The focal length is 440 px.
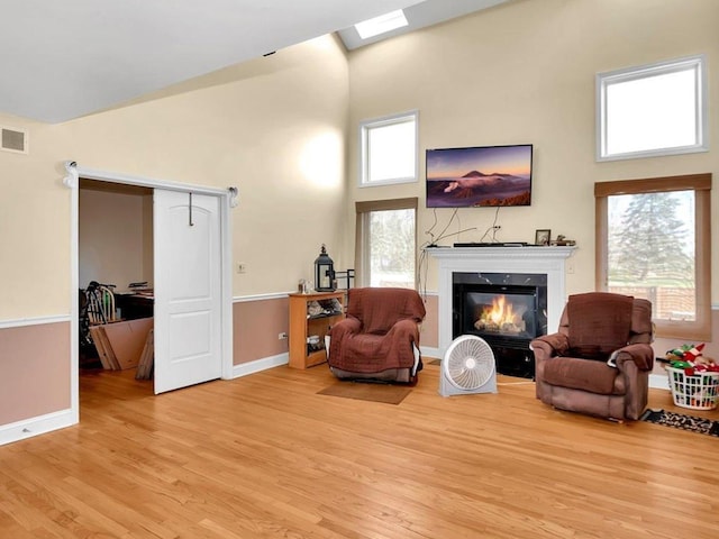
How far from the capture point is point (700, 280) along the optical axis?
4215mm

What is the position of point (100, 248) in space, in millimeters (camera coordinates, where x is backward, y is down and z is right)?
(-6238, -291, -3631)

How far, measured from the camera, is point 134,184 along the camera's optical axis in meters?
3.97

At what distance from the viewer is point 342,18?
1.74 m

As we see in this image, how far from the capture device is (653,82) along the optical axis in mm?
4520

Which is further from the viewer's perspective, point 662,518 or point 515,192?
point 515,192

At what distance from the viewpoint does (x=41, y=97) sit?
2.68m

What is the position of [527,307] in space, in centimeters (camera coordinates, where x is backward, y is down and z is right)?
(-511, 43, 193)

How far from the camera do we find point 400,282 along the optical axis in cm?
611

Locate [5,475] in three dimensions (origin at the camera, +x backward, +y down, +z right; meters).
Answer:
(-2.63, 1.22, -2.10)

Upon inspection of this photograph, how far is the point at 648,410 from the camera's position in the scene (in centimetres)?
376

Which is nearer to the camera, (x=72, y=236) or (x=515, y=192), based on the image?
(x=72, y=236)

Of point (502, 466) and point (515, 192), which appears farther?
point (515, 192)

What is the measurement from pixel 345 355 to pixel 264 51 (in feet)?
10.4

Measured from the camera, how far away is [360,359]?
178 inches

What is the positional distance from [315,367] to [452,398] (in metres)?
1.85

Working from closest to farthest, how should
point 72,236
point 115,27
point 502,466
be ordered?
point 115,27, point 502,466, point 72,236

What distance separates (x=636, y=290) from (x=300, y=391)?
3.55 m

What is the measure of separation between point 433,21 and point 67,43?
490 cm

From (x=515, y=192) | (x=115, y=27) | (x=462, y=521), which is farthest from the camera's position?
(x=515, y=192)

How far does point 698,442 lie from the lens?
3.07 m

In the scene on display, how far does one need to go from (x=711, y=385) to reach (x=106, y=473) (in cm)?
455

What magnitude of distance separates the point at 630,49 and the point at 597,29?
43cm
